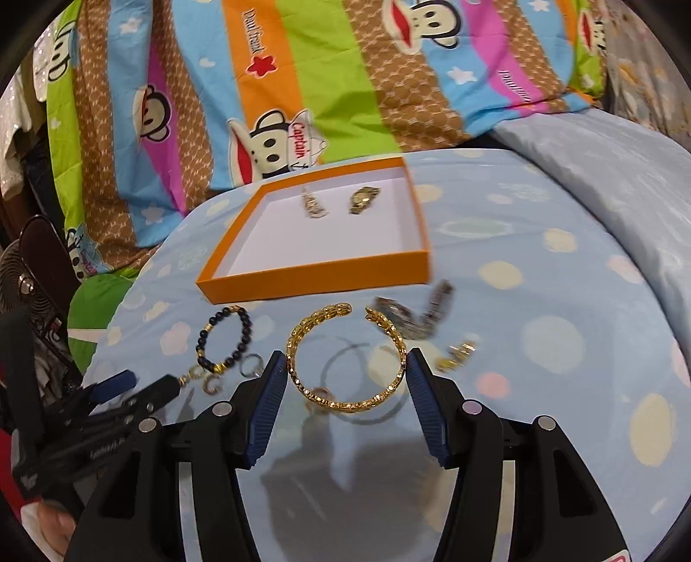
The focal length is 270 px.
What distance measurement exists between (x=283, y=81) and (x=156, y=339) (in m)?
0.542

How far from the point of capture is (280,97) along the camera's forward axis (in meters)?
0.445

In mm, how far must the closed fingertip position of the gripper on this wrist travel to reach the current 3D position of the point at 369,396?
38

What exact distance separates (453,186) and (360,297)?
19.9cm

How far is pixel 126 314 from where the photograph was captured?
28.7 cm

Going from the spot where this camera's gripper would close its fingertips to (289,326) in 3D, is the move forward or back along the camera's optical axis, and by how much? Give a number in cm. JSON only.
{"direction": "forward", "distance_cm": 7.7}

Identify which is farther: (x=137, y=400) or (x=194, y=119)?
(x=194, y=119)

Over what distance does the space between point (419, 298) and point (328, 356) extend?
0.259ft

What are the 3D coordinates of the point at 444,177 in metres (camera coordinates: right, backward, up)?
(0.128, -0.315, 0.149)

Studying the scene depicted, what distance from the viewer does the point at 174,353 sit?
0.710 ft

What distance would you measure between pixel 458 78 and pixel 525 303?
1.736 ft

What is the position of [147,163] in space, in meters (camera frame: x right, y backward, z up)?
(-0.514, -0.490, 0.328)

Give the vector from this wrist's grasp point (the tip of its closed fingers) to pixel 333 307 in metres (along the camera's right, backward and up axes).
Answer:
(-0.008, -0.013, 0.028)

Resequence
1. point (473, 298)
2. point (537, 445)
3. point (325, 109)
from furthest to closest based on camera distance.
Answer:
point (325, 109)
point (473, 298)
point (537, 445)

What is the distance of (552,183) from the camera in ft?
0.859

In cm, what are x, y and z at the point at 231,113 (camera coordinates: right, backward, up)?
(-24.5, -43.8, 37.6)

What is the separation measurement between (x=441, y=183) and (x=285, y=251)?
0.207 m

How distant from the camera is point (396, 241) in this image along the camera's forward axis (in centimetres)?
24.5

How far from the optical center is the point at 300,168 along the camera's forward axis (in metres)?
0.480

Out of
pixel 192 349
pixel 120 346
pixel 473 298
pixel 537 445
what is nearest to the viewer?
pixel 537 445

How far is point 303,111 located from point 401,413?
0.551 metres

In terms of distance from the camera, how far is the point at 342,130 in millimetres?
474

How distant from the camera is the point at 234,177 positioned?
509mm

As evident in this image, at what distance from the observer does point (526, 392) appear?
0.407 ft

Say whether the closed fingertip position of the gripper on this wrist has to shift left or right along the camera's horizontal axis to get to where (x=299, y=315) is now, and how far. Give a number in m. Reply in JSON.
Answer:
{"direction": "left", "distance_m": 0.039}

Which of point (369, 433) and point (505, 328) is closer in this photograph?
point (369, 433)

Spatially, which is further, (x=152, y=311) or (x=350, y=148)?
(x=350, y=148)
